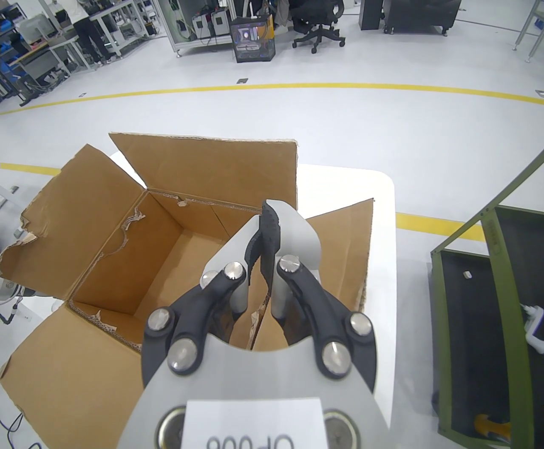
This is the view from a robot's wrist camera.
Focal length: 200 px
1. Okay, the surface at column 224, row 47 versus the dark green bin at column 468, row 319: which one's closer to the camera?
dark green bin at column 468, row 319
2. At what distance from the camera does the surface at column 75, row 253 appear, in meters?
0.31
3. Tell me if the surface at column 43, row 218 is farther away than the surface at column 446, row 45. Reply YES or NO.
NO
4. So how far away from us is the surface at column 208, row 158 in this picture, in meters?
0.28
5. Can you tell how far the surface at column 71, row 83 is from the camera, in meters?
3.45
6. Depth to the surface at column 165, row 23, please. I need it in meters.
2.76
